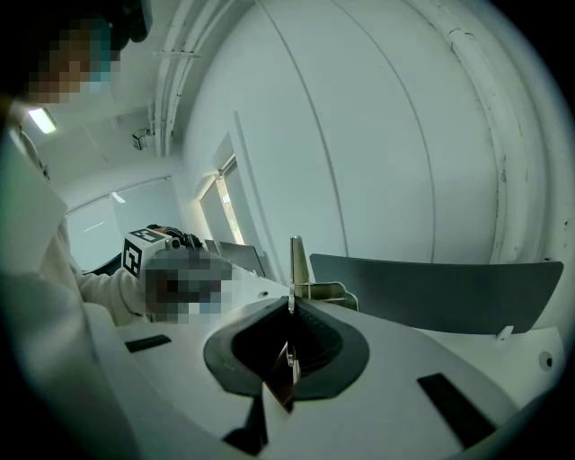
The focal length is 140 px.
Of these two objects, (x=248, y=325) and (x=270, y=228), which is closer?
(x=248, y=325)

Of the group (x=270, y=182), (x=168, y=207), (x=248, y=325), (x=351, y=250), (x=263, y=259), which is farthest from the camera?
(x=168, y=207)

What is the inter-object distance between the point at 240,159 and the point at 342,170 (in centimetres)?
62.9

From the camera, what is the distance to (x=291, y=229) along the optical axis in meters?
0.69

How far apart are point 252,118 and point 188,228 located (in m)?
2.52

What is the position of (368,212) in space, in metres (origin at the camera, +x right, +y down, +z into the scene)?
(0.267, -0.056, 0.410)

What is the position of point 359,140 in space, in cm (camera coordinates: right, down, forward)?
(22.2, -27.7, 34.9)

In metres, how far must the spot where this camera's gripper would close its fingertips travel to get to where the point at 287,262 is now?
0.72

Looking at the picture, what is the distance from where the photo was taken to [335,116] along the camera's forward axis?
0.36 metres

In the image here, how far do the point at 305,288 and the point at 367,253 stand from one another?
16.77 inches

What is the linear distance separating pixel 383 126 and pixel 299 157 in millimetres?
322

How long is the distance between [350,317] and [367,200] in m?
0.42

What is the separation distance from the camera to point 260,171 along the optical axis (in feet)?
2.28

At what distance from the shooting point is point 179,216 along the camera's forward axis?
7.185 feet

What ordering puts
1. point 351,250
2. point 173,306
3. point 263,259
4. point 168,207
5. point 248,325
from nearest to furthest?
point 248,325
point 173,306
point 351,250
point 263,259
point 168,207

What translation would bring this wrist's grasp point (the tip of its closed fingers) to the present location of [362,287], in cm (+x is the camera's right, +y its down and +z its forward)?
(24.5, 13.6, 27.9)

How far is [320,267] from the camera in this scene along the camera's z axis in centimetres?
47.5

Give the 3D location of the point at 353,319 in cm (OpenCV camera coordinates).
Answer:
(3.8, 5.2, 6.6)

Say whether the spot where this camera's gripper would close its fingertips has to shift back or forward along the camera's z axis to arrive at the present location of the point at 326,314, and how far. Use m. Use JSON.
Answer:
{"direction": "back", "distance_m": 0.031}

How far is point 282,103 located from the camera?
1.514 ft

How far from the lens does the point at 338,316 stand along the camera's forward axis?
0.232ft

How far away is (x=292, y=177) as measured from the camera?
574mm

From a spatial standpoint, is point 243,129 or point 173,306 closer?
point 173,306

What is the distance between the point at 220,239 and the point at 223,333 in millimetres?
2350

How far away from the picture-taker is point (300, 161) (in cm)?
51.6

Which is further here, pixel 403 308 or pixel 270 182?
pixel 270 182

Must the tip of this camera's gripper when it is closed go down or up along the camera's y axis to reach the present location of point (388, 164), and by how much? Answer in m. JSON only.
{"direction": "up", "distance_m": 0.242}
